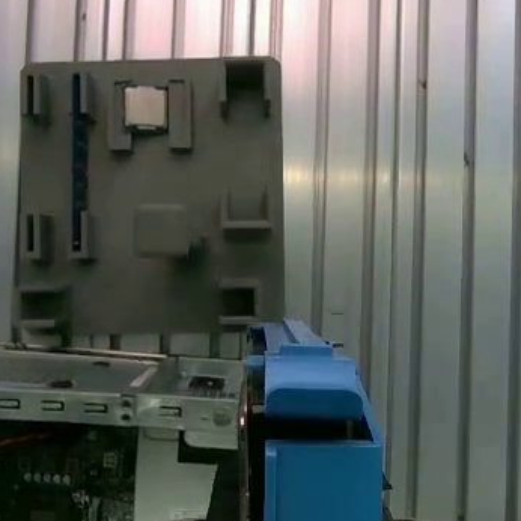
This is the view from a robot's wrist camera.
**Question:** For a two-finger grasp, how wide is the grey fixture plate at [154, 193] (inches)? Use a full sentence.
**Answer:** The real-world width of the grey fixture plate at [154, 193] is close to 8.2 in.

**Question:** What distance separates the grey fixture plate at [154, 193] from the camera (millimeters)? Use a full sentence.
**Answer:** The grey fixture plate at [154, 193] appears at a camera distance of 472 mm.

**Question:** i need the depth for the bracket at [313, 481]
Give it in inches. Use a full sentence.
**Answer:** The z-distance from the camera to the bracket at [313, 481] is 4.3 in.

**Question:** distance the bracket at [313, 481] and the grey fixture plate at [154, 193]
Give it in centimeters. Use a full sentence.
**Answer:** Between the bracket at [313, 481] and the grey fixture plate at [154, 193], the distance is 38.6 cm.

